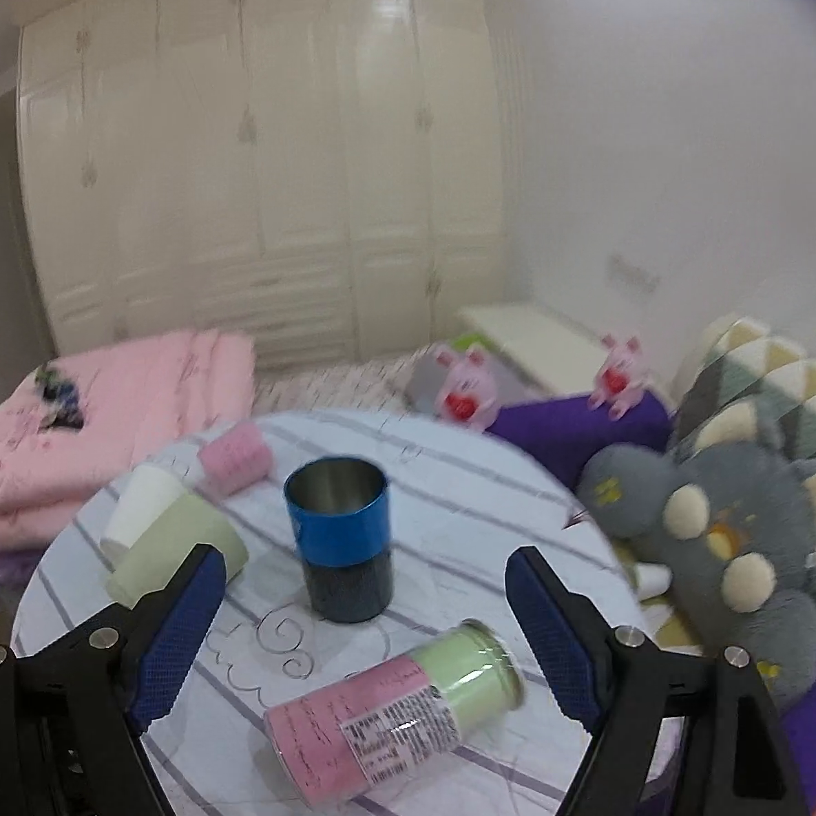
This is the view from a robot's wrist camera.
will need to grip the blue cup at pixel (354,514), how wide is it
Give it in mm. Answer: About 59 mm.
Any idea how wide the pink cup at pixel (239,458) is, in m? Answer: 0.068 m, roughly.
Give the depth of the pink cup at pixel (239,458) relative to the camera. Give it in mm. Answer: It's roughly 404 mm from the lens.
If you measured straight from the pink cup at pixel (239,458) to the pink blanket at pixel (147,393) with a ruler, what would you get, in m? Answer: They're about 0.829 m apart.
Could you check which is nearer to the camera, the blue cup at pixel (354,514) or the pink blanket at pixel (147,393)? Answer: the blue cup
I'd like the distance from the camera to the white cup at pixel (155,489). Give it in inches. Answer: Roughly 13.5 in.
